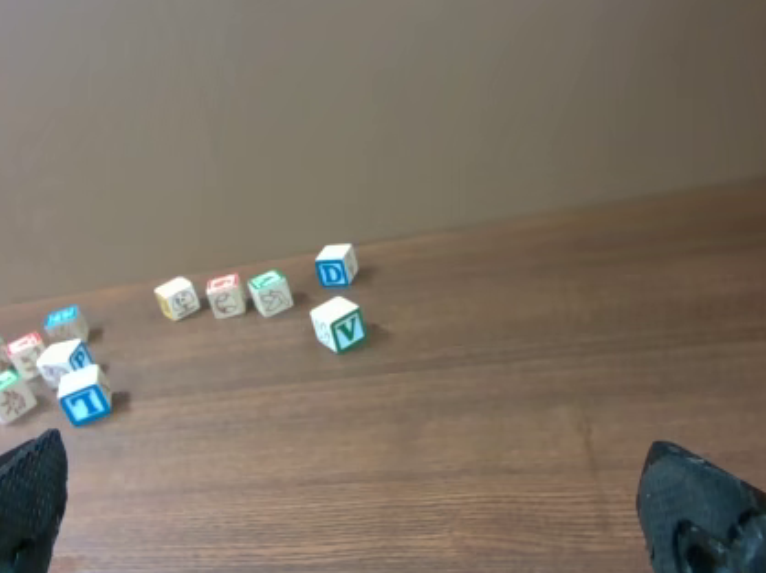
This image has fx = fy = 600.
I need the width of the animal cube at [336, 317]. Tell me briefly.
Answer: The physical width of the animal cube at [336, 317] comes out to 3.6 cm.
